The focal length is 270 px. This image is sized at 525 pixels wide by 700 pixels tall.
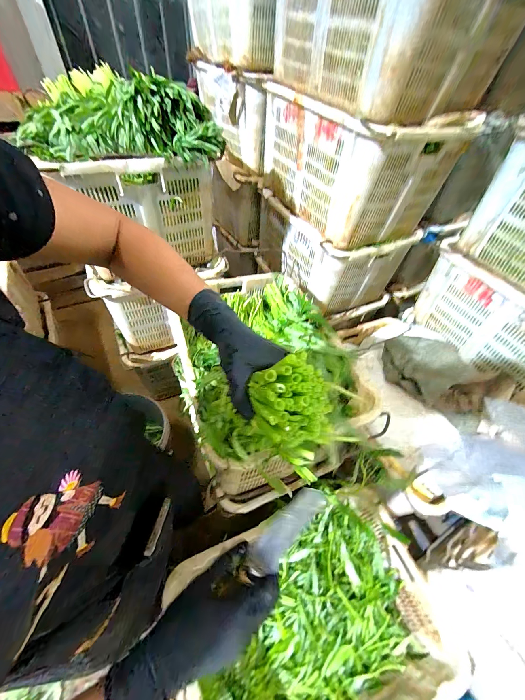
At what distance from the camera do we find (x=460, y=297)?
3.325 ft

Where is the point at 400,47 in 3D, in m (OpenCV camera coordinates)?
(0.329, -0.724, 0.653)

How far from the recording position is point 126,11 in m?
1.718

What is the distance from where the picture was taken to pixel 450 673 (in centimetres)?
66.4

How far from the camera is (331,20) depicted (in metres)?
0.727

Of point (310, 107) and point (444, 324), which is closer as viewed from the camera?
point (310, 107)

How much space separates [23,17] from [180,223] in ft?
5.227

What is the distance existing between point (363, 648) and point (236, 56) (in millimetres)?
2508

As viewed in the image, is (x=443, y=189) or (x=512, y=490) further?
(x=443, y=189)

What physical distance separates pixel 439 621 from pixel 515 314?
36.03 inches

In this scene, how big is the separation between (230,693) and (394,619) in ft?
1.712

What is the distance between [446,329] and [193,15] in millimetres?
1852

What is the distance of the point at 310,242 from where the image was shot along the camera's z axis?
1.065 meters

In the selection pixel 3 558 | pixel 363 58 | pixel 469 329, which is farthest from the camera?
pixel 469 329

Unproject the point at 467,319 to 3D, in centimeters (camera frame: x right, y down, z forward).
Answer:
(75.8, -11.2, 101.1)

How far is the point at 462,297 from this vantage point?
1.010 m

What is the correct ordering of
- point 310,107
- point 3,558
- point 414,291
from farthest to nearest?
point 414,291
point 310,107
point 3,558

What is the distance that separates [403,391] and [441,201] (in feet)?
2.494

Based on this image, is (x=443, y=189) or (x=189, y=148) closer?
(x=189, y=148)

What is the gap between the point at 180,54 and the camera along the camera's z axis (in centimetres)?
156.4

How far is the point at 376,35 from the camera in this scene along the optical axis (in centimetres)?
63.1

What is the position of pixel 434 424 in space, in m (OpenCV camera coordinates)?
(0.564, 0.245, 0.898)

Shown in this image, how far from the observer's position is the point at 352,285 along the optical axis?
1.142 meters
